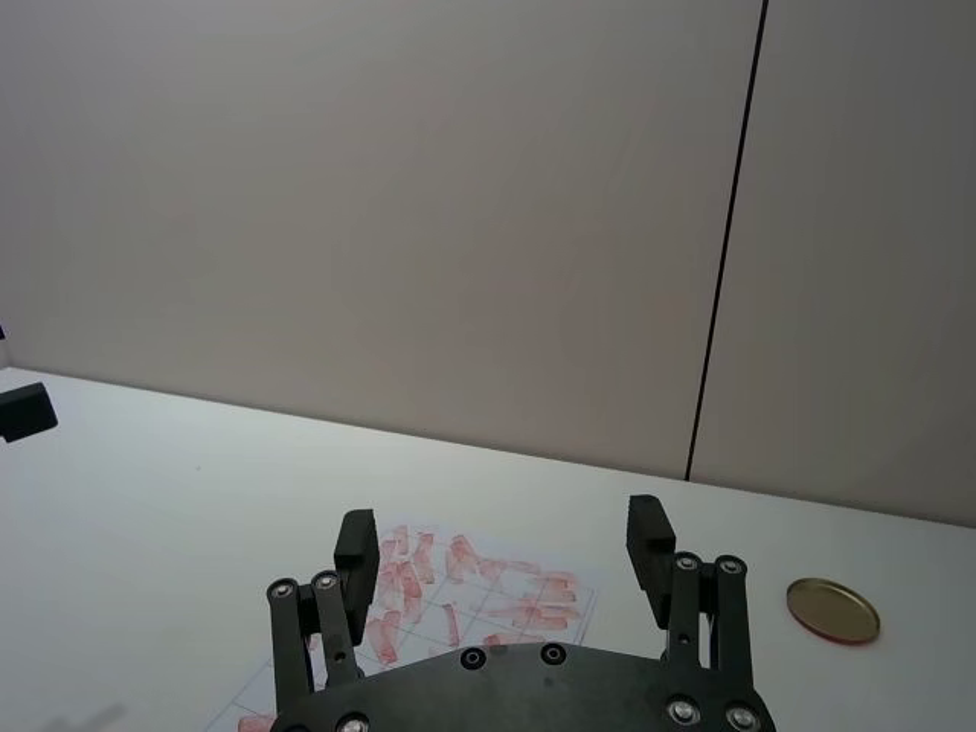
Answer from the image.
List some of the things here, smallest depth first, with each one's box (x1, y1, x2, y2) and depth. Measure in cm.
- gold metal jar lid: [787, 578, 880, 645]; 46.1 cm
- white paper sheet: [206, 522, 598, 732]; 48.3 cm

